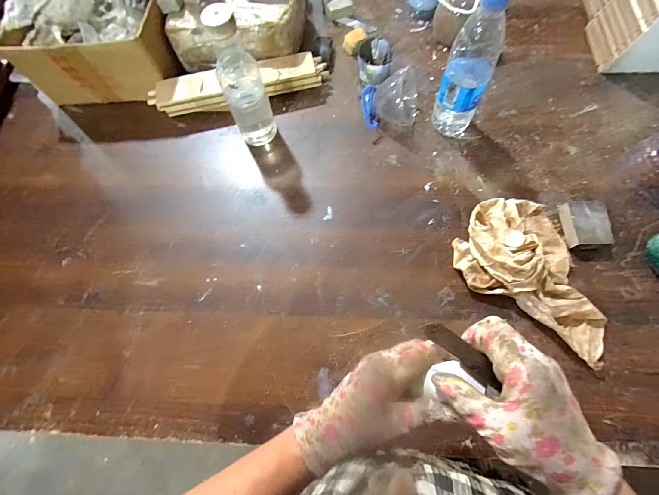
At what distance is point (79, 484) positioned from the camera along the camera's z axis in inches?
42.95

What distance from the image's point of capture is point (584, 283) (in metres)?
0.466

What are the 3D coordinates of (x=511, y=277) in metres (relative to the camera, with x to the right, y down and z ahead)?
(0.246, 0.041, 0.429)

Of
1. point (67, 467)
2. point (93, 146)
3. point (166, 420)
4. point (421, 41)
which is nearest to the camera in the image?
point (166, 420)

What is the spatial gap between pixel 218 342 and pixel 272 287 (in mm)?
110

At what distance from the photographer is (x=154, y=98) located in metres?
0.559

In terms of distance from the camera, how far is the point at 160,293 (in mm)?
491

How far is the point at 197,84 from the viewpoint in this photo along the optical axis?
0.561m

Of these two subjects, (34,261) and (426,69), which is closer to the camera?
(34,261)

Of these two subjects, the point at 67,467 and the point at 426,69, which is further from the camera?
the point at 67,467

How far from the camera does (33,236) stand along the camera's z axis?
1.726 ft

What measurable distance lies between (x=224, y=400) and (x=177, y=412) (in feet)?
0.220

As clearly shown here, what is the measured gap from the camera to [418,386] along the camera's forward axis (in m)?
0.280

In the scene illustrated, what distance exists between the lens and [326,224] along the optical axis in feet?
1.693

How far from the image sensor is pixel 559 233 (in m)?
0.494

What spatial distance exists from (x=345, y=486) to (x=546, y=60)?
762mm

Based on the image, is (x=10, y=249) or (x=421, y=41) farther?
(x=421, y=41)

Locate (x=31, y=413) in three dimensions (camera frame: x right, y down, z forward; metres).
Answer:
(-0.415, 0.230, 0.436)

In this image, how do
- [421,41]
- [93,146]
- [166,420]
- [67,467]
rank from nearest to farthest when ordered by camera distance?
[166,420], [93,146], [421,41], [67,467]

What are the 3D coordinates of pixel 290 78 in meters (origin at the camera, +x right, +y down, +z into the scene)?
(-0.069, -0.298, 0.560)

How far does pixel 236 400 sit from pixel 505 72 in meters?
0.733

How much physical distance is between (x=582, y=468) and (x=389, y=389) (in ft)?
0.430

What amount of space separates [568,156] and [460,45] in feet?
0.901
